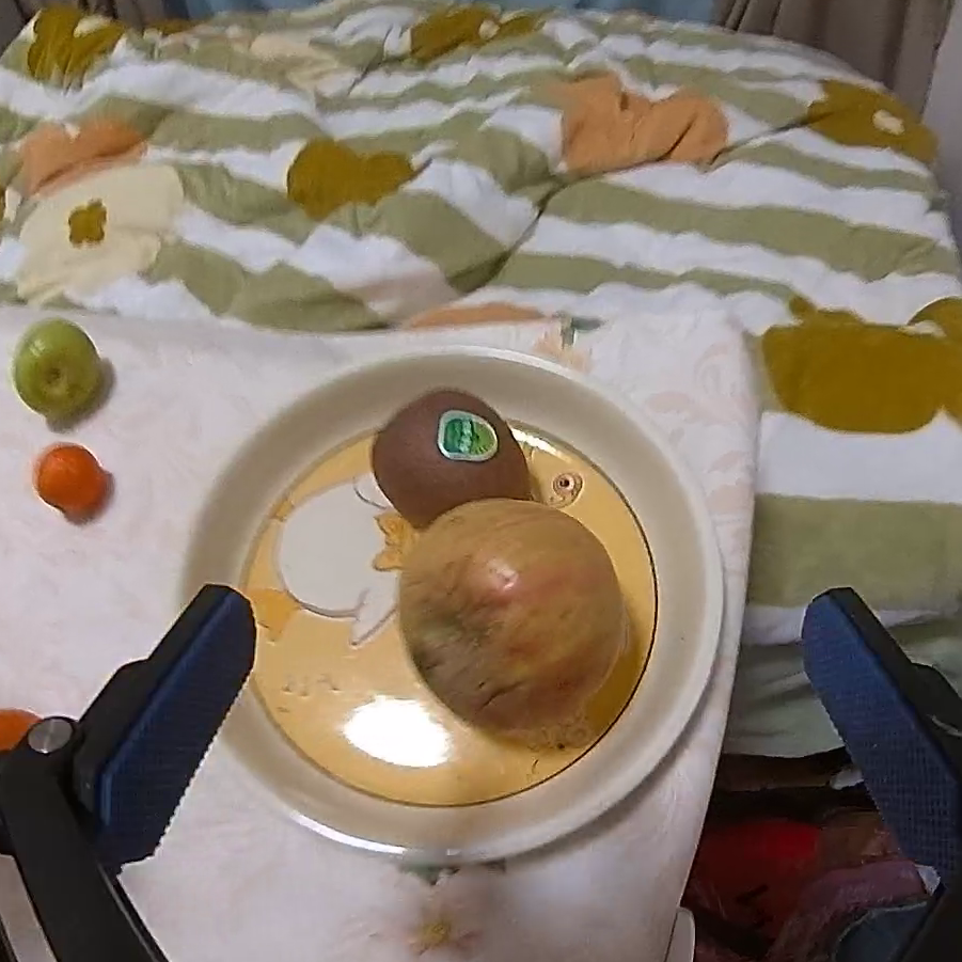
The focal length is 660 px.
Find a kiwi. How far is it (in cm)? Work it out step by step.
Location: (447, 448)
Endpoints: (374, 474), (513, 435)
Size in pixels = √((513 - 374)² + (474 - 435)²) = 144 px
True size ≈ 5.4 cm
Depth = focal length × true size / size in pixels = 660 × 5.4 / 144 = 24.8 cm
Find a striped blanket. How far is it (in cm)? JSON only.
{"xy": [382, 155], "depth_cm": 72.3}
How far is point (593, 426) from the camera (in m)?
0.264
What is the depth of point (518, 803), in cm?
18.8
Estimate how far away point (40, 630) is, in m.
0.235
